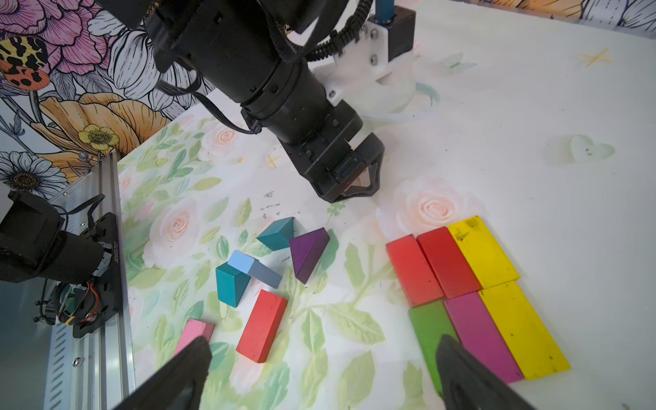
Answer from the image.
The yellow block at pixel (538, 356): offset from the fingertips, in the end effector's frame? 0.156m right, then 0.072m down, then 0.044m forward
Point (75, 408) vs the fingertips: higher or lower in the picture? lower
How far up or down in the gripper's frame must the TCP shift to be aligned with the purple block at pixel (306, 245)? 0.050m down
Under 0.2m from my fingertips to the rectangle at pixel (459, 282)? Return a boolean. true
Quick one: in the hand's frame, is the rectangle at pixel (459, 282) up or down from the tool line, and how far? 0.052m down
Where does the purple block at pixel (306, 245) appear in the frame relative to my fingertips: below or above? above
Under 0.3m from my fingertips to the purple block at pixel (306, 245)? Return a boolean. true
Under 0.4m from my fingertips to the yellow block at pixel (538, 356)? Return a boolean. true
